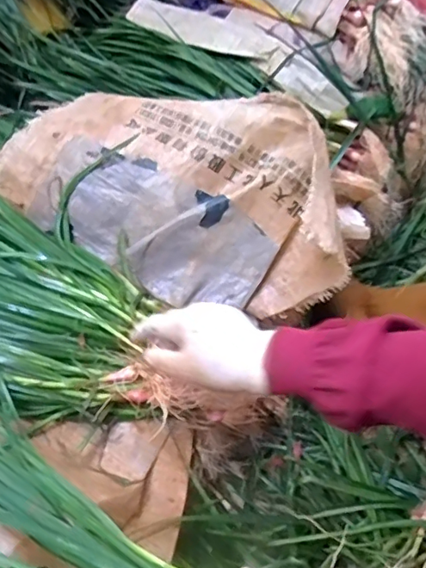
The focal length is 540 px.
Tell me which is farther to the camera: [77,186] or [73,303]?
[77,186]

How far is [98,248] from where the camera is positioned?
68.6 cm

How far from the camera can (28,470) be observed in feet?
1.58

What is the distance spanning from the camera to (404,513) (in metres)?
0.66

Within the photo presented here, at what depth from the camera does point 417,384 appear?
376 mm

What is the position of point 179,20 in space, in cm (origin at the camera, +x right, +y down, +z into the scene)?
(-5.7, -44.2, 91.7)

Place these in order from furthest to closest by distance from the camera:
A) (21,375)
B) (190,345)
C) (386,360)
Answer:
(21,375), (190,345), (386,360)

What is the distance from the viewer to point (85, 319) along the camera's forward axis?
59.7cm

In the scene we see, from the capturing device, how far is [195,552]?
2.044ft

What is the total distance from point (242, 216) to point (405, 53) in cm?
46.3

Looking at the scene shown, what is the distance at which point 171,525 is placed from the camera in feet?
1.80

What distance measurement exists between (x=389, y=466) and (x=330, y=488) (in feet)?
0.31

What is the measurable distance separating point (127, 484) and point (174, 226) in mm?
301

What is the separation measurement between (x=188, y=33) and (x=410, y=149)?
423 millimetres

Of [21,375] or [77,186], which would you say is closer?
[21,375]

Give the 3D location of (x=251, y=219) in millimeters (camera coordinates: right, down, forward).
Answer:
(47, -78, 656)

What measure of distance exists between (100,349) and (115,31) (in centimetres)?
62.5

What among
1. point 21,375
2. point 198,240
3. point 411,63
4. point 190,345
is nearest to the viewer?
point 190,345

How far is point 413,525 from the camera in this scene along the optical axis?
2.080ft

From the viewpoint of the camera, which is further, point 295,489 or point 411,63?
point 411,63

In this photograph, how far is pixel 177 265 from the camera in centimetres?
66.5

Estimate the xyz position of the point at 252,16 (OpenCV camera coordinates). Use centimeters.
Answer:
(7.2, -49.0, 100.7)

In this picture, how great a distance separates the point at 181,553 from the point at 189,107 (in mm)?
544
